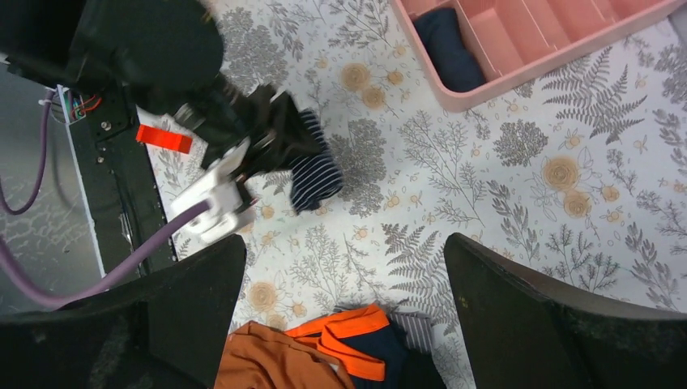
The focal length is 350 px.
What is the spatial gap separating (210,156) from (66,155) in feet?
1.407

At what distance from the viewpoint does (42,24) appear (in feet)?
0.691

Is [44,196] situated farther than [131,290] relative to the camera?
Yes

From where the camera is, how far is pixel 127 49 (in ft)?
0.602

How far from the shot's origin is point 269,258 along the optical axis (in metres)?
0.482

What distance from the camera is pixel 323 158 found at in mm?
380

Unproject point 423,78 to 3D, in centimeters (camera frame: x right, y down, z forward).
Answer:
(10.1, -15.9, 46.2)

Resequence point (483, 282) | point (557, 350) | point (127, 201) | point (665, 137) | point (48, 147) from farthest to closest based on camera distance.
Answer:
1. point (48, 147)
2. point (127, 201)
3. point (665, 137)
4. point (483, 282)
5. point (557, 350)

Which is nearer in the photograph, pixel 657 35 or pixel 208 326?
pixel 208 326

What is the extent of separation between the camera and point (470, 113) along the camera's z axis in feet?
1.463

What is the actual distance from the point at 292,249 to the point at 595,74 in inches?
17.27

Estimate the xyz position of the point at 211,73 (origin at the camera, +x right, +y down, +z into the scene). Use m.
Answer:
(-0.082, -0.076, 0.212)

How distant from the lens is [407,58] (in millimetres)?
468

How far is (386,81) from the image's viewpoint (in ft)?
1.547

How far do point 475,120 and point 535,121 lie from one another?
0.071 m

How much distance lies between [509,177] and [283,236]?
301mm

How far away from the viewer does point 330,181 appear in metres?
0.375
